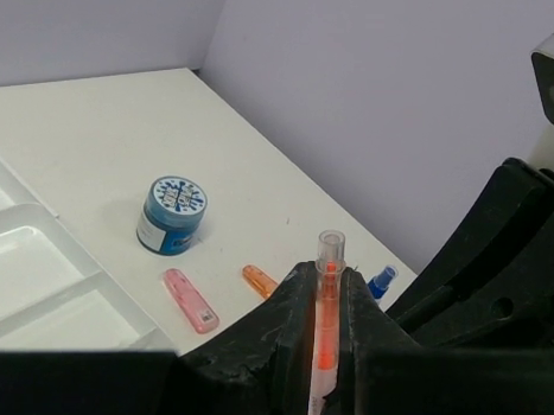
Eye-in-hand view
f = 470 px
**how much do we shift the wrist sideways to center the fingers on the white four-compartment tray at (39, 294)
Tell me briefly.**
It's 28.6 centimeters left.

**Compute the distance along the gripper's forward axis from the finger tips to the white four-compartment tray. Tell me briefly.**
I'd say 14.4 centimeters.

